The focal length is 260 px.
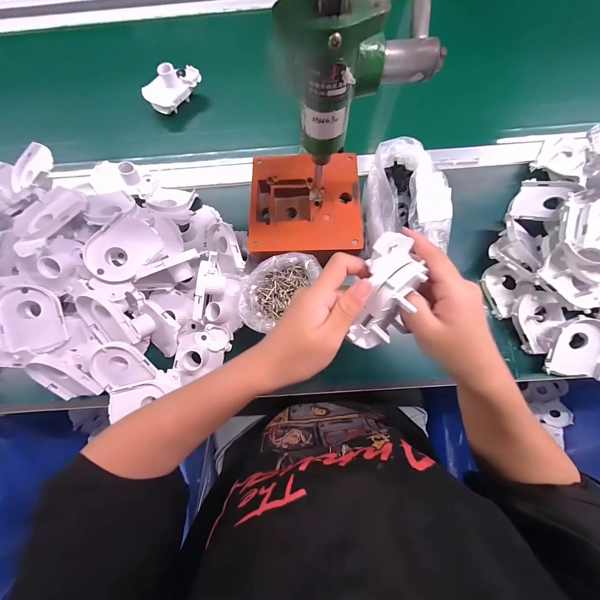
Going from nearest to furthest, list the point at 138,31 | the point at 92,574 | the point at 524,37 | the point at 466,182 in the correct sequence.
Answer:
the point at 92,574 → the point at 466,182 → the point at 524,37 → the point at 138,31

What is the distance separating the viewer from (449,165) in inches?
17.30

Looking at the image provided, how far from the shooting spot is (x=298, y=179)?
36.4cm

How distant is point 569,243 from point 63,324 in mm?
648

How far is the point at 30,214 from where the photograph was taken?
330mm

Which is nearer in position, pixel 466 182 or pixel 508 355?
pixel 508 355

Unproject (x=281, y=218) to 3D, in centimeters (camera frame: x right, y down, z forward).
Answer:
(-2.8, -12.2, 38.4)

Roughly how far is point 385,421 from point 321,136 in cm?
34.3

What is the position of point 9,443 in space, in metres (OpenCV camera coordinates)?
(-0.577, 0.286, 0.509)

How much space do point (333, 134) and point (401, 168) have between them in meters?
0.254

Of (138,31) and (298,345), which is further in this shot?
(138,31)

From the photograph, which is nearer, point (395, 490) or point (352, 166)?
point (395, 490)

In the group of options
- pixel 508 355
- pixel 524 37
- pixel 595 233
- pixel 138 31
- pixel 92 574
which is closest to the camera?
pixel 92 574

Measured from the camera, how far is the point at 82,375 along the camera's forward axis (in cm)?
32.6

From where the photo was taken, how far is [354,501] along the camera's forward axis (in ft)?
0.656

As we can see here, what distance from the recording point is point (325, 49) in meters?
0.170

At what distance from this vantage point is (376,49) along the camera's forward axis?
197 mm

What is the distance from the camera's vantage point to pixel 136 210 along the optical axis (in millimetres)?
347

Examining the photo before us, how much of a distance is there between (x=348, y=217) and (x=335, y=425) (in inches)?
11.10

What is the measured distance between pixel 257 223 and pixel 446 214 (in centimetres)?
28.6

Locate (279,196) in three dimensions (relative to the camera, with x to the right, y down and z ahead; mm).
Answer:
(-31, -158, 391)

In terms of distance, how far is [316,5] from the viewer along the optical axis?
0.161 m

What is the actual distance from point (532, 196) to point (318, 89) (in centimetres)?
39.9
